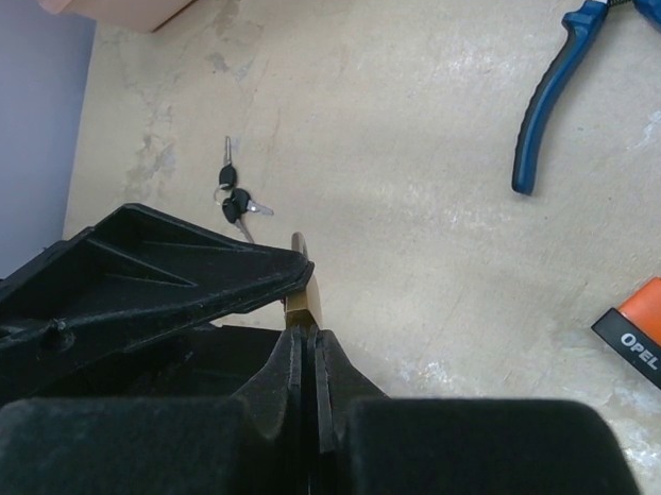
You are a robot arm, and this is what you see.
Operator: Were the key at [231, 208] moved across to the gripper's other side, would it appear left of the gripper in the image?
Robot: no
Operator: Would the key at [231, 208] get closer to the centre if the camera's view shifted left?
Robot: yes
